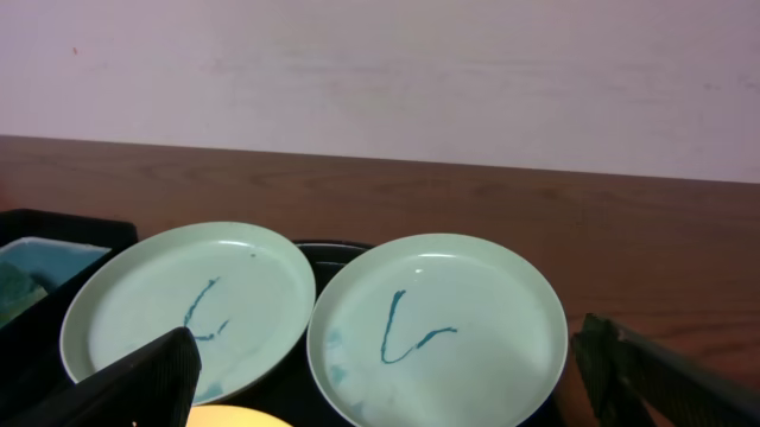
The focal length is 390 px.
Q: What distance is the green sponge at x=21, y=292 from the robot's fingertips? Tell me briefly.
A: 38.6 centimeters from the fingertips.
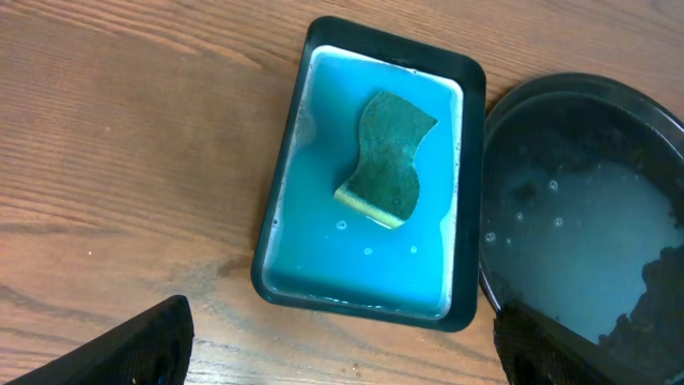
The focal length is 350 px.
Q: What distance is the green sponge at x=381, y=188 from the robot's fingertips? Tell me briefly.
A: 21.6 centimeters from the fingertips.
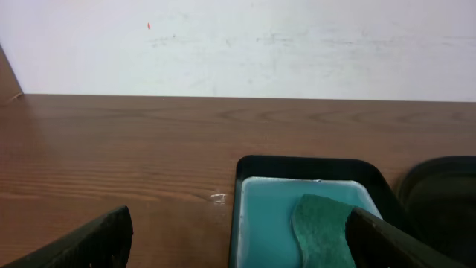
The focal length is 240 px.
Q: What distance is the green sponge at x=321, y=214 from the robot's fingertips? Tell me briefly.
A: 19.9 centimeters from the fingertips.
